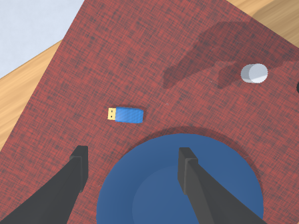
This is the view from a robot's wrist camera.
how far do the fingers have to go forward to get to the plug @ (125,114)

11.3 centimetres

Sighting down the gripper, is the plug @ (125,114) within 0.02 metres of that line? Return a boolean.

true

